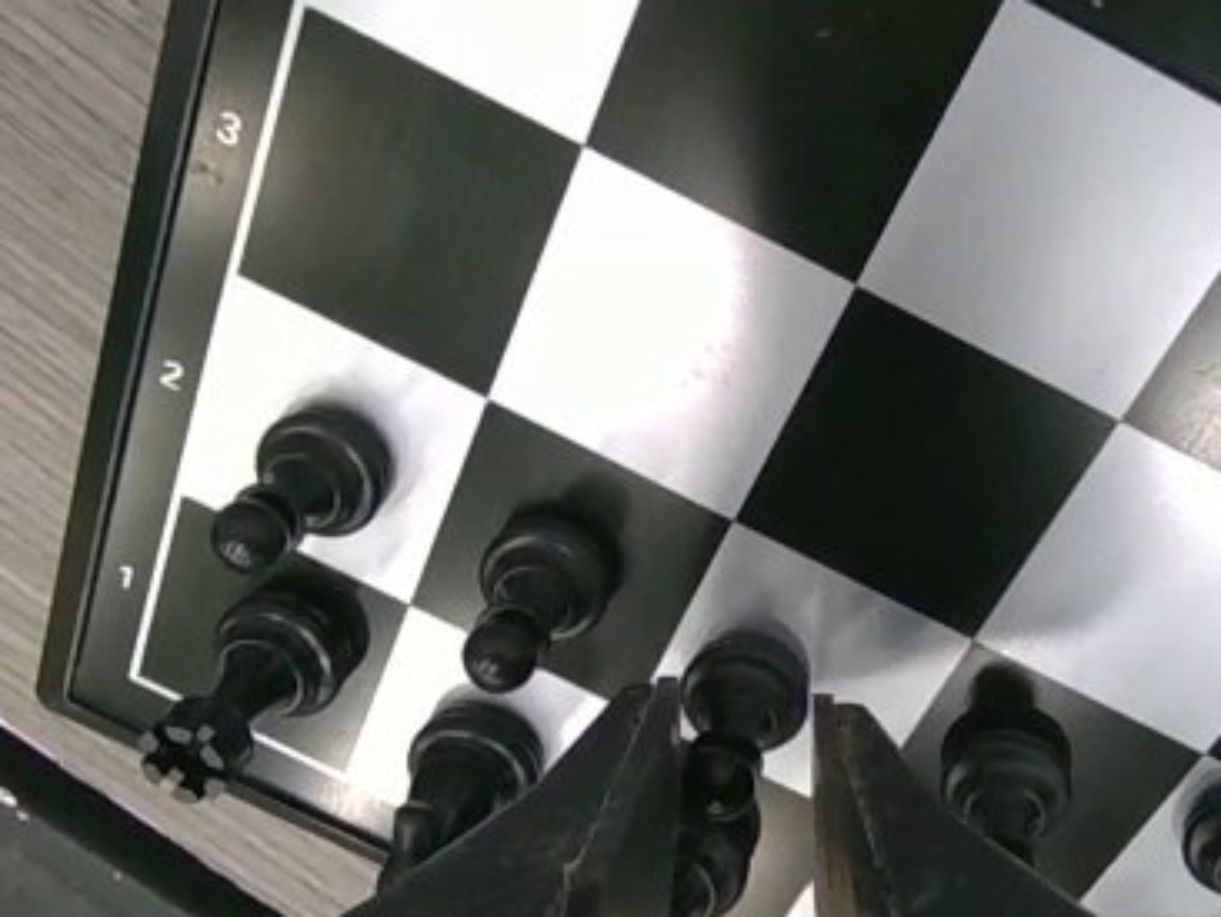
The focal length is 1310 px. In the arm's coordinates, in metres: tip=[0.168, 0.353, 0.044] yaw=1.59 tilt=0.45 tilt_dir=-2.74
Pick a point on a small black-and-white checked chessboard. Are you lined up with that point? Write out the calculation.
Small black-and-white checked chessboard: at (1192, 245)
Spot straight below the gripper: (746, 701)
Gap right in the picture ≈ 0.043 m
Gap up in the picture ≈ 0.054 m
Picture right, in the arm's axes = (cos(yaw), sin(yaw)) = (cos(1.59), sin(1.59)) = (-0.019, 1.000)
Picture up, in the arm's axes = (-sin(yaw), cos(yaw)) = (-1.000, -0.019)
Move = gap right * picture right + gap up * picture up = 0.043 * (-0.019, 1.000) + 0.054 * (-1.000, -0.019) = (-0.055, 0.042) m
Target = tip + move = (0.168, 0.353) + (-0.055, 0.042) = (0.113, 0.395) m
Distance to move = sqrt((-0.055)^2 + 0.042^2) = 0.069 m
Lined up (within 0.02 m)? 0.069 >= 0.02, so no
